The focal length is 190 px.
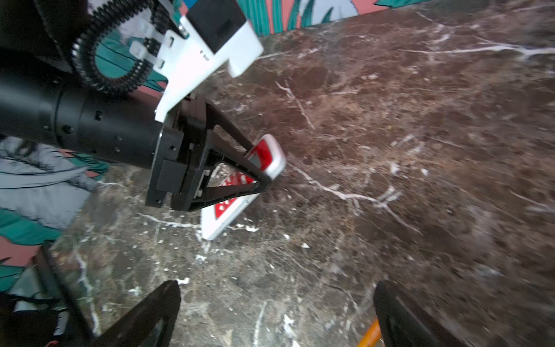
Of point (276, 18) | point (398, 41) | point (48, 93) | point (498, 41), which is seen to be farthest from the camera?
point (276, 18)

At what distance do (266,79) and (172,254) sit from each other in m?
0.386

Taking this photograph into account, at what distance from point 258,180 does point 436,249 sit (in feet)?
0.619

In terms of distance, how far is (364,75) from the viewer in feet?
1.078

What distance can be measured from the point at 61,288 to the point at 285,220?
50.8 cm

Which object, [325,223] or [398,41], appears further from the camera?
[398,41]

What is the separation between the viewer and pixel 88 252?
436 millimetres

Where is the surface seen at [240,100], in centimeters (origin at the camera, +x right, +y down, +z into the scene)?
(-7.9, -17.3, 44.9)

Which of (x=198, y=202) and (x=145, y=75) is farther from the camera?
(x=198, y=202)

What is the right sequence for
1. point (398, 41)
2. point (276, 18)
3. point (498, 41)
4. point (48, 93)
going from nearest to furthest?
1. point (48, 93)
2. point (498, 41)
3. point (398, 41)
4. point (276, 18)

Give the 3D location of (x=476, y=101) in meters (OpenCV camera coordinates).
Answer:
(0.247, -0.092, 0.239)

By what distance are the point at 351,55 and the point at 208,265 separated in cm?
42.2

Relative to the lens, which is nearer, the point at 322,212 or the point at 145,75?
the point at 145,75

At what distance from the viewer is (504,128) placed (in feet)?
0.704

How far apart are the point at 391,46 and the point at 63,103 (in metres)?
0.427

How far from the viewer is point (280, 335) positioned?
0.217 m

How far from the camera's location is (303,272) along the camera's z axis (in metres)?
0.235

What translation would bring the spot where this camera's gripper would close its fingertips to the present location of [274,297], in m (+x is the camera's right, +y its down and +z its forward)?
(0.000, 0.083, 0.142)

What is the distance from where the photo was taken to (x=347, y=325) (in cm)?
19.7

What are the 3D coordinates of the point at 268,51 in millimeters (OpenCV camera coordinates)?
(-16, -304, 491)

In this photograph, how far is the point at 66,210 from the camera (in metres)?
0.566

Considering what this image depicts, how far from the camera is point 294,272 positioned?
23.9 cm

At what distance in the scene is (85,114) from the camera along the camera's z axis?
126mm

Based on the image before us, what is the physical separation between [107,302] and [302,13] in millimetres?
717

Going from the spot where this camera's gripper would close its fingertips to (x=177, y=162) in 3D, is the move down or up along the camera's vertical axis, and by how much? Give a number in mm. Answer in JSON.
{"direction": "up", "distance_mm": 62}

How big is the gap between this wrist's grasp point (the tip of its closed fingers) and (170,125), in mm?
115

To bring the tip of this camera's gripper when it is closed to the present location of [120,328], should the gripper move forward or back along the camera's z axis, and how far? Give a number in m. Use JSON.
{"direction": "back", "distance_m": 0.030}
